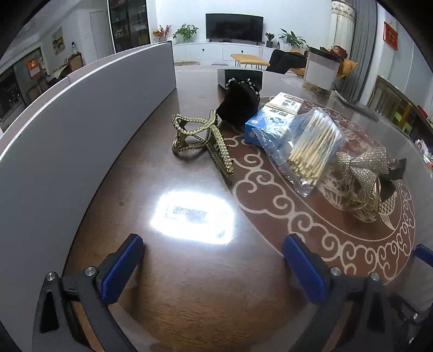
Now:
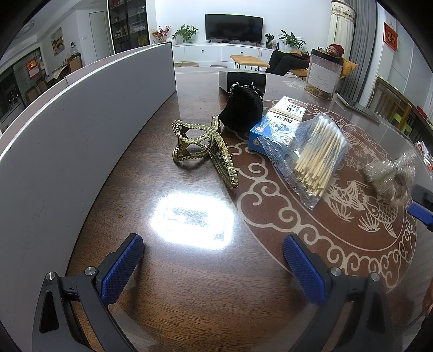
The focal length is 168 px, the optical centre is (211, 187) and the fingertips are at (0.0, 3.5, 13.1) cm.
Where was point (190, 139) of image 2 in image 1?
[188, 131]
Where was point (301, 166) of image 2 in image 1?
[295, 156]
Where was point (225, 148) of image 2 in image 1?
[221, 138]
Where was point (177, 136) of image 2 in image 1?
[176, 128]
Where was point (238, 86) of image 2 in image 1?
[235, 82]
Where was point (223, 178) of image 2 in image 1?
[219, 167]
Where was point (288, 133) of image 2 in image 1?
[283, 125]
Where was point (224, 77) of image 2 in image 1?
[222, 74]
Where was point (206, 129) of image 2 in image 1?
[203, 122]
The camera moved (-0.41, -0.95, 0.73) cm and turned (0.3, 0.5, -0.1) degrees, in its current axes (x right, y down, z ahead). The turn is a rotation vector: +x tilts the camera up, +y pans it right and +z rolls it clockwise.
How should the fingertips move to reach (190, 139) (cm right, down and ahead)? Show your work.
In image 1: (188, 131)
Lens distortion: small
Without the rotation = (188, 131) rotated by (-0.3, -0.5, 0.1) degrees = (187, 132)
Disparity in y = 132 - 139 = -7 px, too small to triangulate
Estimated depth ~ 14.1 cm
Right of the camera ~ -1.9 cm
Down from the camera ~ -4.2 cm
Offset = (right, down, depth) - fingertips = (-1.9, -4.2, 14.1) - (0.0, 3.5, 13.1) = (-1.9, -7.7, 1.0) cm
Would closing now pinch that exact spot? no
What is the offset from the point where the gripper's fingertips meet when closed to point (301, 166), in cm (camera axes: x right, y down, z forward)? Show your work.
In image 1: (295, 156)
Lens distortion: too large to triangulate
Estimated depth ~ 13.6 cm
Right of the camera ~ 8.2 cm
Down from the camera ~ -1.9 cm
Offset = (right, down, depth) - fingertips = (8.2, -1.9, 13.6) - (0.0, 3.5, 13.1) = (8.2, -5.4, 0.5) cm
Would closing now pinch that exact spot? no
